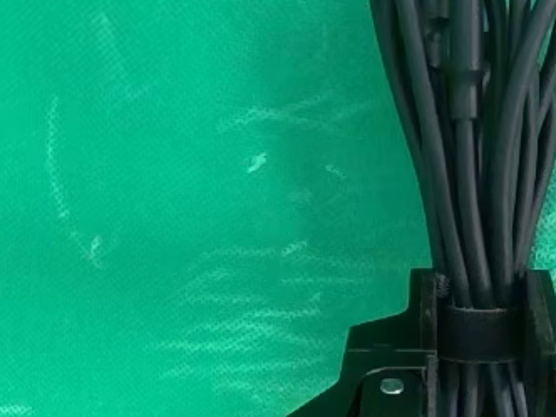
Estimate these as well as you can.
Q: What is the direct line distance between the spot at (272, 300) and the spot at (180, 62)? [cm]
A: 6.2cm
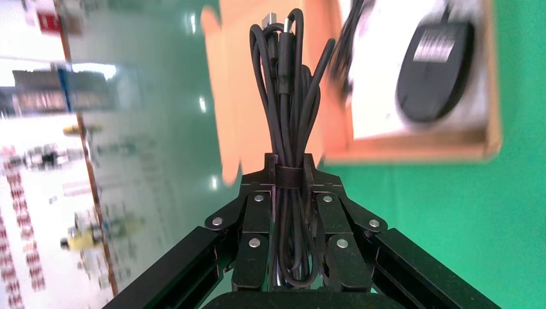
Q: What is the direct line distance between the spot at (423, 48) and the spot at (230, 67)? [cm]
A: 30.4cm
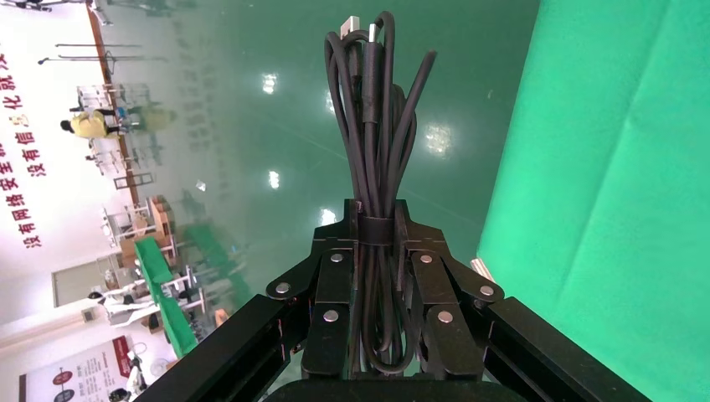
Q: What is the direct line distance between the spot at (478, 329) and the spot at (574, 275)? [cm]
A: 39.9cm
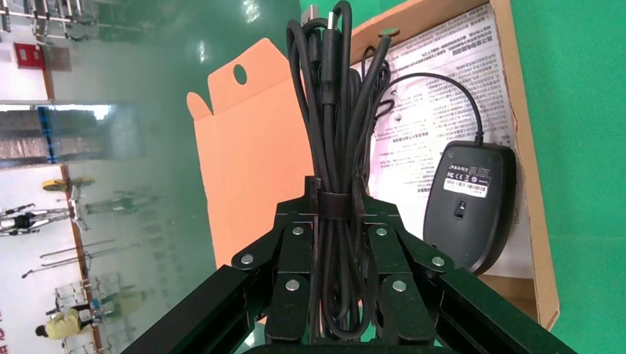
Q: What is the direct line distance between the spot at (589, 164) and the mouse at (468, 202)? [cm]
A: 7.8cm
